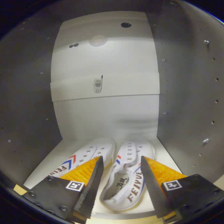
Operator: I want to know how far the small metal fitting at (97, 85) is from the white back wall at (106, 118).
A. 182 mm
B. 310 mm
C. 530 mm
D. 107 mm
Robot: D.
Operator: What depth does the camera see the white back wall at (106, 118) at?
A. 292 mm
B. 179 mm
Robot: A.
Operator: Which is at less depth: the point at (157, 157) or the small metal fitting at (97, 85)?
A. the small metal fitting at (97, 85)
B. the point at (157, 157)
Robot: B.
